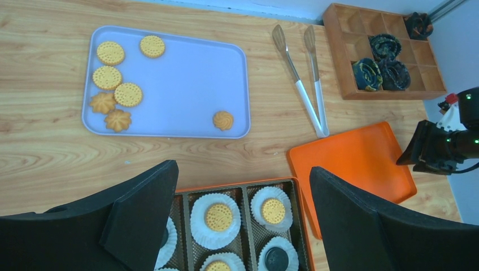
Input: Which is larger in real life: the lilac tray at x=192, y=81 or the swirl cookie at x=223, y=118?
Output: lilac tray
Input: For a robot that picked up the lid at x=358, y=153, which way would it carry it to reach the lilac tray at x=192, y=81, left or right in the frame?
Output: left
Input: Relative to the swirl cookie, tell me if the lid is right or left in the image.
Output: right
Input: To be placed on the lid, does the lilac tray at x=192, y=81 have to go down or up in the frame?
Output: down
